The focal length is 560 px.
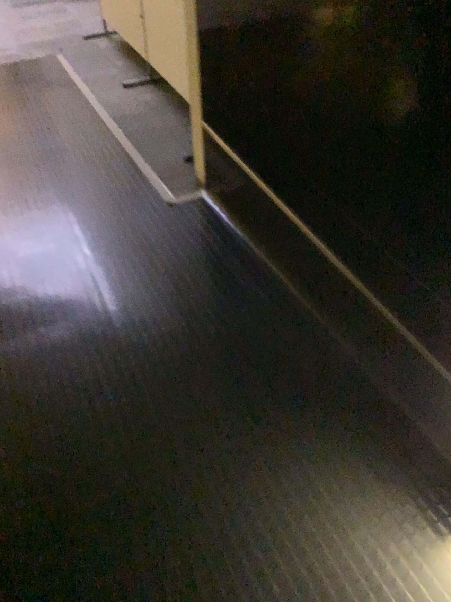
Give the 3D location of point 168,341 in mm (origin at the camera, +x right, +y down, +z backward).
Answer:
(-186, 131, -1825)

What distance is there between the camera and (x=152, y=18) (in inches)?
137

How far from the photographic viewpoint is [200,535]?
1.31 meters

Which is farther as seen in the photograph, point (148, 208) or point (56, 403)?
point (148, 208)

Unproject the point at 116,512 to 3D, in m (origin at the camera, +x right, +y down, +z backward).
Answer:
(-0.27, 0.52, -1.37)

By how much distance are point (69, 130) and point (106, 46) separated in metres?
1.69

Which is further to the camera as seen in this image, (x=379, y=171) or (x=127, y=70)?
(x=127, y=70)

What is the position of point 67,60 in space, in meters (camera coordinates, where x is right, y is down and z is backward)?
(-1.26, -1.92, -4.40)

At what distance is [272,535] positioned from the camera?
1.30m

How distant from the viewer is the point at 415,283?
134 centimetres

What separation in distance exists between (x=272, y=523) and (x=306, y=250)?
860mm

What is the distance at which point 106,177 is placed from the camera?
2.78 m

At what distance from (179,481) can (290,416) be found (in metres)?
0.36

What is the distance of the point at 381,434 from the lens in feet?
4.93

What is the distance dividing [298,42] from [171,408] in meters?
1.08

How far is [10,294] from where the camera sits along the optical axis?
6.70 feet

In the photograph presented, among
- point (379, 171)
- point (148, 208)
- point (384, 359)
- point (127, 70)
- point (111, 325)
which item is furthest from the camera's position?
point (127, 70)

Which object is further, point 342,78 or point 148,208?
point 148,208

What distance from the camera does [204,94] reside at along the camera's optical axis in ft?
7.33

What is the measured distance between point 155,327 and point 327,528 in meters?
0.87

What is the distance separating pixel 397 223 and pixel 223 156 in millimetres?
1104

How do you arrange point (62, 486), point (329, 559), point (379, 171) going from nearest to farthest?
point (329, 559)
point (379, 171)
point (62, 486)

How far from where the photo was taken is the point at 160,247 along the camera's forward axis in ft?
7.43
